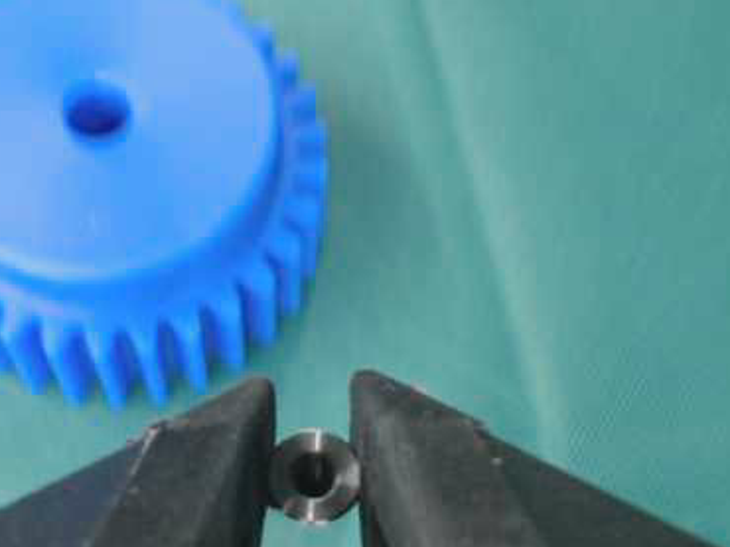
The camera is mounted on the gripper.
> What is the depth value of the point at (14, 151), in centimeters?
23.2 centimeters, roughly.
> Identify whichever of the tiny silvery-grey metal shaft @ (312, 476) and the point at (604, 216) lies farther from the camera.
That's the point at (604, 216).
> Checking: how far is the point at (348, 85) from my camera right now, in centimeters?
29.5 centimeters.
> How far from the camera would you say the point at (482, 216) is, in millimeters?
The depth is 284 millimeters.
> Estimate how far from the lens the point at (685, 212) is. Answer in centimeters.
Estimated at 28.7 centimeters.
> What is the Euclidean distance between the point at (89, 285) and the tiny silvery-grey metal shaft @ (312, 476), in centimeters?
~8.4 centimeters
